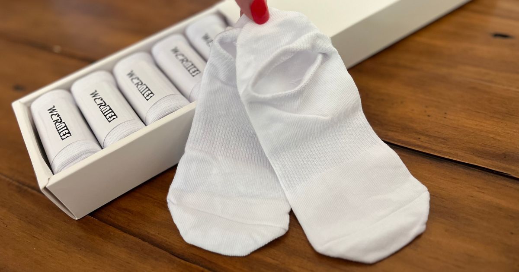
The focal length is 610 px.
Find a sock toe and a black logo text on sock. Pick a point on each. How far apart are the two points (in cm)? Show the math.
Sock toe: at (221, 232), depth ≈ 47.5 cm
Black logo text on sock: at (59, 123), depth ≈ 52.4 cm
Gap across the image ≈ 16.7 cm
Depth gap = 52.4 - 47.5 = 4.9 cm
Total distance = sqrt(gap across the image^2 + depth gap^2) = sqrt(16.7^2 + 4.9^2) = 17.4 cm
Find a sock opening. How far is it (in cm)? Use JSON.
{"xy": [286, 72], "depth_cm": 50.0}
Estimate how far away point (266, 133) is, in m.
0.489
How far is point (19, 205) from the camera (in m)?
0.531
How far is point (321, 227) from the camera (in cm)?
46.4
